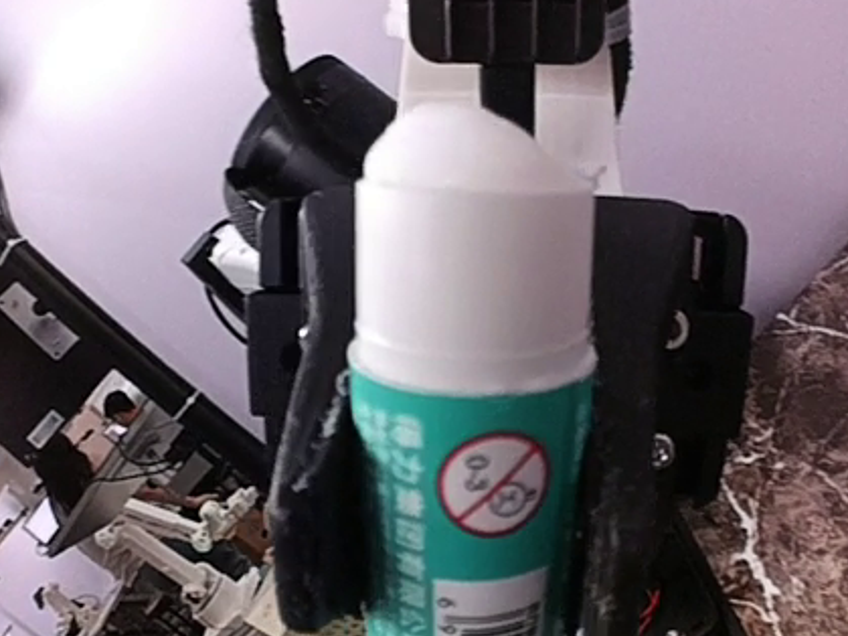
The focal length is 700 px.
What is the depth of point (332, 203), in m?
0.114
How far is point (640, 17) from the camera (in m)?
0.576
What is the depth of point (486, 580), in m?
0.063
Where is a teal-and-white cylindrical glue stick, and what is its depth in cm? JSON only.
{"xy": [474, 227], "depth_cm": 5.5}
